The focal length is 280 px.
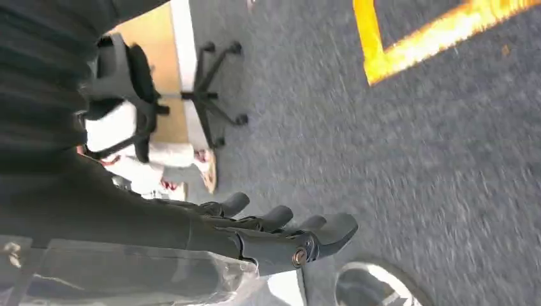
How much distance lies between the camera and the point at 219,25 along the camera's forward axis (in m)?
1.518

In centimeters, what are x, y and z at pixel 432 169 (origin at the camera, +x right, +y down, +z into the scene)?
(36.4, 3.2, 61.6)

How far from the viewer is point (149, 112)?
4.110 ft

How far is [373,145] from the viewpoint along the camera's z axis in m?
0.747

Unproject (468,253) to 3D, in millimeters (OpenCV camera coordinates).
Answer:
(413, 206, 570)

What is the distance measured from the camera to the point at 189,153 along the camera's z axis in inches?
70.79

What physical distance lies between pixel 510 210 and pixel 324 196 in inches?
19.93

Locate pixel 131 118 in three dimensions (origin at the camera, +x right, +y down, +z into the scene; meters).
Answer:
(-0.659, -0.171, 1.296)

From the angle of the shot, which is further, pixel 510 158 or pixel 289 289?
pixel 289 289

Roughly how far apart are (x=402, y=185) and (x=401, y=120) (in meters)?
0.159

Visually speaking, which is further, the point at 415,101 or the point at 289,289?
the point at 289,289

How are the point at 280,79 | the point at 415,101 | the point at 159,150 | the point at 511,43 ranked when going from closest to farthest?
1. the point at 511,43
2. the point at 415,101
3. the point at 280,79
4. the point at 159,150

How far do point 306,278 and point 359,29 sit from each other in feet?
2.893

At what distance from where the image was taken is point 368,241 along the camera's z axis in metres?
0.791

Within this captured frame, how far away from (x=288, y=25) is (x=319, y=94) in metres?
0.311

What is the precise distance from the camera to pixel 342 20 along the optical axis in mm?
791

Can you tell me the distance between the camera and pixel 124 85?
116.7 cm

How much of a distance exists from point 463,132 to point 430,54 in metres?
0.184

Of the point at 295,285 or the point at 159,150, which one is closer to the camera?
the point at 295,285

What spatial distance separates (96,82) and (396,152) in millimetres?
1200

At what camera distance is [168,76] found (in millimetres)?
1850

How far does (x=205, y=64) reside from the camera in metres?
1.728

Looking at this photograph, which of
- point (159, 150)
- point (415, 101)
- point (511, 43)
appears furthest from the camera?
point (159, 150)
